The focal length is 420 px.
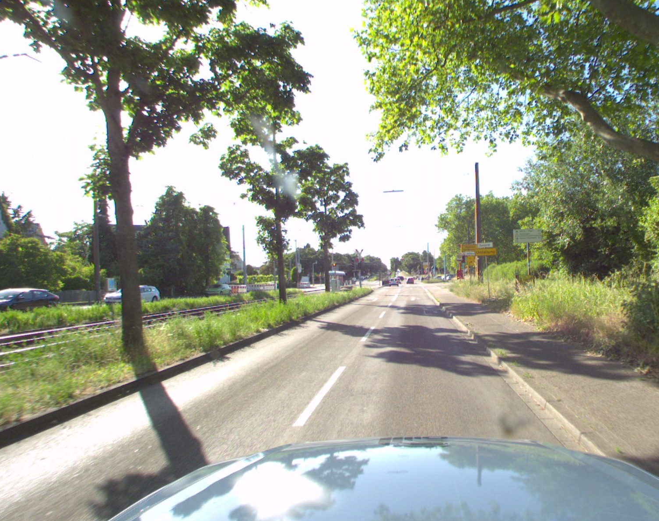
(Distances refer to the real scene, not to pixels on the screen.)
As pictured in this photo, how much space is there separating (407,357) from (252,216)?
40.0 feet

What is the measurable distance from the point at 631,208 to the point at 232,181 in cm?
1670

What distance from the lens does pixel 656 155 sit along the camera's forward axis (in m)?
6.48

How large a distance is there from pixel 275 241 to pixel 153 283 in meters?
30.0

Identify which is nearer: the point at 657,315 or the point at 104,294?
the point at 657,315

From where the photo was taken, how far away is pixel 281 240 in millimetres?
18792

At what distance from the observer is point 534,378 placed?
18.0 feet

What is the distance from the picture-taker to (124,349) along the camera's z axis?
8.77m

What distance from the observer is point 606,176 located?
55.4 feet

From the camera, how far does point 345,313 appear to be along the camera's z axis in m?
19.0

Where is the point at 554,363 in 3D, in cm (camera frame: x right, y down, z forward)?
(362, 163, 624)

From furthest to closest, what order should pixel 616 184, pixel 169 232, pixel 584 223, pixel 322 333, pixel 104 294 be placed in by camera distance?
pixel 169 232 → pixel 104 294 → pixel 584 223 → pixel 616 184 → pixel 322 333

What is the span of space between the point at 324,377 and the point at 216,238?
162 feet

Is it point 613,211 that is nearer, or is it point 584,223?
point 613,211

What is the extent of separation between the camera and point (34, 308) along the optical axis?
18093 millimetres

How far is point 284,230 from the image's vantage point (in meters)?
18.6

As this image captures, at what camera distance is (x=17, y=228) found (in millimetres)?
45736

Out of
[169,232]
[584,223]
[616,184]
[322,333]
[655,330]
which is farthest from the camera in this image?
[169,232]

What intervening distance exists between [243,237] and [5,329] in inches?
2129

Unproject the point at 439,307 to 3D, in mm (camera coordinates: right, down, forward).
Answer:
(5626, 2355, 20778)

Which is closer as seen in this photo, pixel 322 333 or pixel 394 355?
pixel 394 355

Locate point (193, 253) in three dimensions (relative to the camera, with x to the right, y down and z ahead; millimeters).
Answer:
(-15553, -799, 54636)

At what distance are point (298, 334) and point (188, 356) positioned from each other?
4261 millimetres
